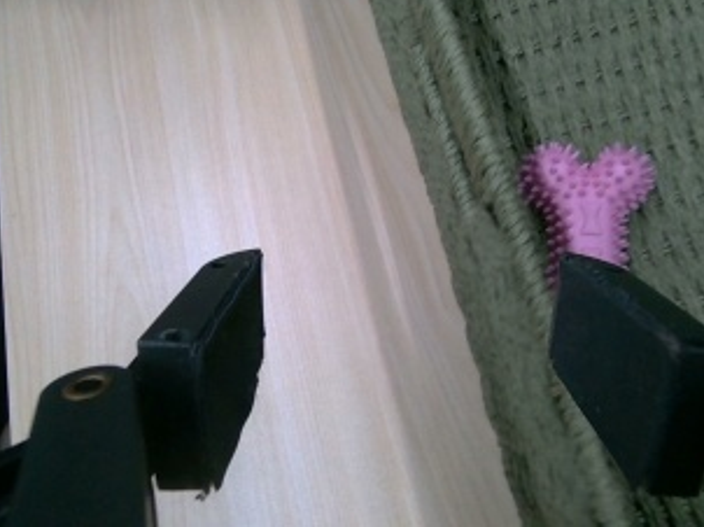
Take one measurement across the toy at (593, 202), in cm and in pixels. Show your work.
Actual size ≈ 5.0 cm
Opposite edges: (543, 216), (653, 187)
Size in the image = √((653 − 543)² + (216 − 187)²) = 114 px
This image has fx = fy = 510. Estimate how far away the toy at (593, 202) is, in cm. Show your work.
Distance = focal length × actual size / size in the image = 510 × 5.0 / 114 = 22.4 cm
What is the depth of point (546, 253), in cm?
23.1
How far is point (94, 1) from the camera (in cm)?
32.7
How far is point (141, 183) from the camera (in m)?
0.29
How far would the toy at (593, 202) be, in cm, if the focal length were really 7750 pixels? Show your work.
Distance = focal length × actual size / size in the image = 7750 × 5.0 / 114 = 339.9 cm
